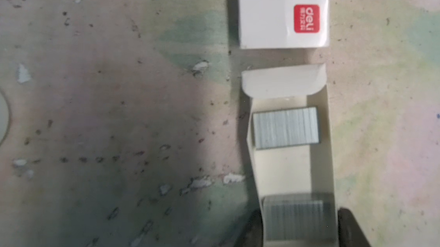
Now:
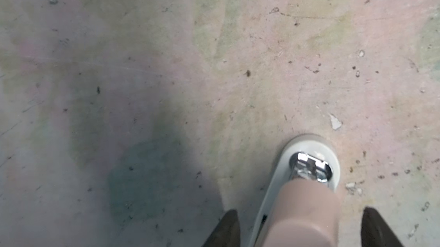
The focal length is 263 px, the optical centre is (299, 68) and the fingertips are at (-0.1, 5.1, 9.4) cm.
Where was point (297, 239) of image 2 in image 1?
out of view
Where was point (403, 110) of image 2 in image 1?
[112, 79]
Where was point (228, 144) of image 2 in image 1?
out of view
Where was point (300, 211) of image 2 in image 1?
out of view
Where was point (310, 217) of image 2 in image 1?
out of view
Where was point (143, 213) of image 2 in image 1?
out of view
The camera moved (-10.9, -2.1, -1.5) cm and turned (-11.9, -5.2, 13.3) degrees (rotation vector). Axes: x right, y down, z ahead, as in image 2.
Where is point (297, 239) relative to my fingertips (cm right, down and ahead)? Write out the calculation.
Match in image 1: out of view, so can't triangulate
Depth by eye: about 7.8 cm
Right of the camera: about 0.0 cm
Down from the camera: about 4.8 cm
From the fingertips = (right, down, depth) - fingertips = (0.0, 4.8, 7.8) - (-0.1, 5.1, 9.4) = (0.1, -0.3, -1.6) cm
Is that point where the fingertips would close? yes
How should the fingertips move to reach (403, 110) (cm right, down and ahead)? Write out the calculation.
Match in image 1: (112, 79)
Lens distortion: small
Without the rotation = (112, 79) rotated by (11.9, 5.2, -13.3) degrees = (147, 63)
Shift in x = 147 - 403 = -256 px
Pixels from centre = 147 - 299 = -152 px
Depth = (focal length * move right - pixels from centre * move ahead) / shift = (263 * (-10.9) - (-152) * (-1.5)) / (-256) = (-2866.7 - 228) / (-256) = -3094.7 / (-256) = 12.1 cm
Right of the camera = (x - centre x) * depth / focal length = (403 - 299) * 12.1 / 263 = 4.8 cm
Down from the camera = (y - centre y) * depth / focal length = (110 - 68) * 12.1 / 263 = 1.9 cm
From the fingertips = (right, down, depth) - fingertips = (4.8, 1.9, 12.1) - (-0.1, 5.1, 9.4) = (4.9, -3.2, 2.7) cm
Is that point where the fingertips would close? no
